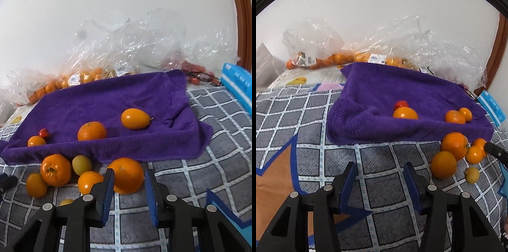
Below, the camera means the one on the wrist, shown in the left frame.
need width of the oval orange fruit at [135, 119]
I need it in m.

0.031 metres

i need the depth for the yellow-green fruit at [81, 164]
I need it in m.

0.153 metres

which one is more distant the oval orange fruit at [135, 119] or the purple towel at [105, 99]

the purple towel

